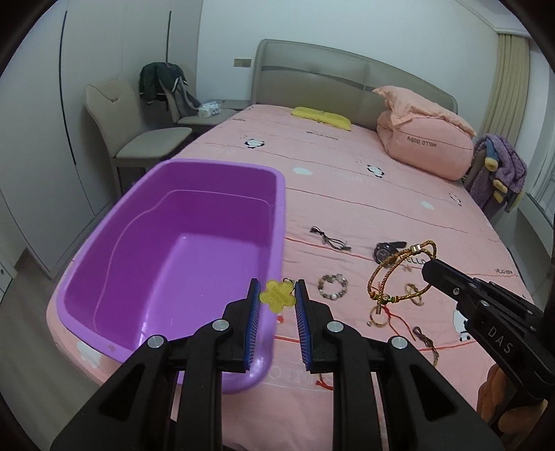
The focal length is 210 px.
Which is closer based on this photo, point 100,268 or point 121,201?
point 100,268

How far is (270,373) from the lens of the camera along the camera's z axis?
0.286 meters

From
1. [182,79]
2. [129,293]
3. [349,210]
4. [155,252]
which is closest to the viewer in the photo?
[129,293]

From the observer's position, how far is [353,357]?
61 millimetres

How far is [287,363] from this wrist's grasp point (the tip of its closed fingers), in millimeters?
250

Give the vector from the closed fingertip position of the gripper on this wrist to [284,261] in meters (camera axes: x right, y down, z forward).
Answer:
(0.015, 0.029, 0.333)

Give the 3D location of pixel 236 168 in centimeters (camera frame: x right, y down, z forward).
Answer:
(-7.8, -11.9, 38.1)

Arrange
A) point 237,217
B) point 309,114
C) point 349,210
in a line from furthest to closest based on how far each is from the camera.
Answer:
1. point 309,114
2. point 349,210
3. point 237,217

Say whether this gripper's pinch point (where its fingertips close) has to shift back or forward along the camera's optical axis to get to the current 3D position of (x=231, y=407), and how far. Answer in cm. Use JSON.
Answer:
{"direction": "forward", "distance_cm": 10.5}

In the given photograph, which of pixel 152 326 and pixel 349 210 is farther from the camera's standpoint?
pixel 349 210

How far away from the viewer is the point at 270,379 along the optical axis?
280mm

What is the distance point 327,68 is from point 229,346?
1.917 metres

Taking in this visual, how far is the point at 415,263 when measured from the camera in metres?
0.509

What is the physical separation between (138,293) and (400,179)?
43.81 inches

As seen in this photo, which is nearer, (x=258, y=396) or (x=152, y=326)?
(x=258, y=396)

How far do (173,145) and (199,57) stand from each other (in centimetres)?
146.6

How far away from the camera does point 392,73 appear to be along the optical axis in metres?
1.244

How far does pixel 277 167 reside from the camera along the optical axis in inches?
31.11

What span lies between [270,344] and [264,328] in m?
0.015

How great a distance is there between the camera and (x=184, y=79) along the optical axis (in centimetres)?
113.7

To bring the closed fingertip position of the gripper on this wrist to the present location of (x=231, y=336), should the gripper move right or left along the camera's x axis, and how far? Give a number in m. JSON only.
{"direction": "left", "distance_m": 0.018}

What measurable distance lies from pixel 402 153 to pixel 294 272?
108.8cm

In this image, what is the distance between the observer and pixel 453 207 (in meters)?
0.839

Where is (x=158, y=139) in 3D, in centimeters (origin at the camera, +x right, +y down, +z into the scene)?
(-67.8, -52.8, 98.6)

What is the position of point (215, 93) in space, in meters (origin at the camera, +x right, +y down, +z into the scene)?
(-0.646, -1.428, 1.776)

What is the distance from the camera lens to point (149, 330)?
0.299m

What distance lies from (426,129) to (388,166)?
14.05 inches
